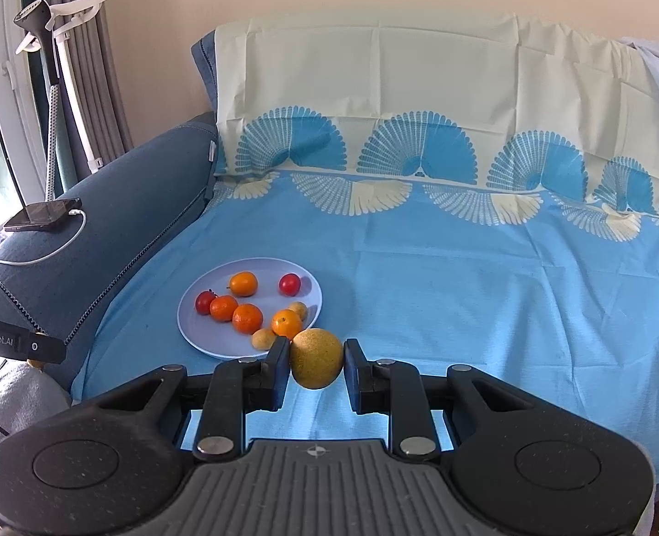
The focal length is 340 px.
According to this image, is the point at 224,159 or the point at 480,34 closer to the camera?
the point at 480,34

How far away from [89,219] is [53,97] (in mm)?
541

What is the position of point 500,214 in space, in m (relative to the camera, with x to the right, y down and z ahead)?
(0.336, -0.103, 0.609)

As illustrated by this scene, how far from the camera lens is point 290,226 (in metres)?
0.625

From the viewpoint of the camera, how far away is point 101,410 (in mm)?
60

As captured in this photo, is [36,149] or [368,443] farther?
[36,149]

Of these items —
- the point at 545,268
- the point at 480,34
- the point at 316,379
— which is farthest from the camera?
the point at 480,34

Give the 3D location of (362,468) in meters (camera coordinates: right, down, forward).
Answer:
(0.006, 0.035, 0.053)

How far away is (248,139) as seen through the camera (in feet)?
2.392

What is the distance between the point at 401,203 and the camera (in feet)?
2.212

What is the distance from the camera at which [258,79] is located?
687 millimetres

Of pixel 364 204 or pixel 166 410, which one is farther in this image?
pixel 364 204

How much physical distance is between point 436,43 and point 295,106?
1.140ft

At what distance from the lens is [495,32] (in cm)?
55.5

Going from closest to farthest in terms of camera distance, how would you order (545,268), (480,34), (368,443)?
(368,443) → (545,268) → (480,34)

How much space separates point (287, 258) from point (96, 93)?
90.4cm

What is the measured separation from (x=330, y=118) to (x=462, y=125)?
0.293m

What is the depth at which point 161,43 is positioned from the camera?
31.53 inches

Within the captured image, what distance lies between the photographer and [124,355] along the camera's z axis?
39.2 cm

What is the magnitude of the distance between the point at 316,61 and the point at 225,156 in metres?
0.302

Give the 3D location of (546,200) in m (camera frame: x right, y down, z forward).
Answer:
(0.473, -0.145, 0.627)

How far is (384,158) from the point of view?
72.8 cm

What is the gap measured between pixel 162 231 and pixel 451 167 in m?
0.617
